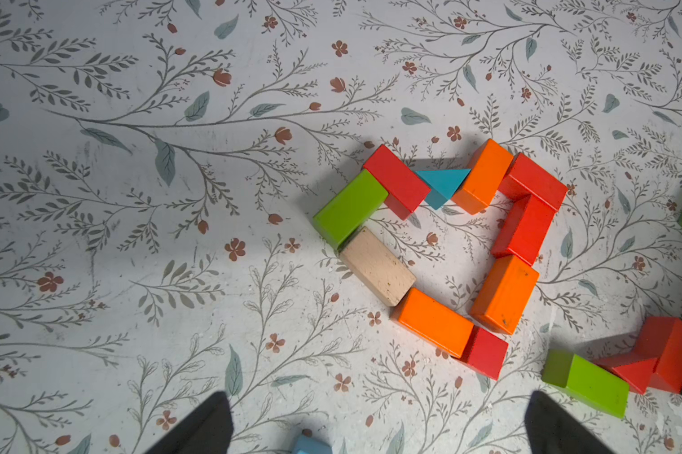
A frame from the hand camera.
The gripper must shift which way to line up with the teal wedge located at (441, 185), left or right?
Easy: right.
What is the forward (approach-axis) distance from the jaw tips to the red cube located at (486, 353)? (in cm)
11.6 cm from the fingertips.
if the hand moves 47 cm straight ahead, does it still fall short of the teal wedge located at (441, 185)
no
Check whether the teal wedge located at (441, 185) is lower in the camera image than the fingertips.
No.
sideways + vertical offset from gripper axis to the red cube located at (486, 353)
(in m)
It's 0.089 m right and 0.103 m down in the gripper's frame.
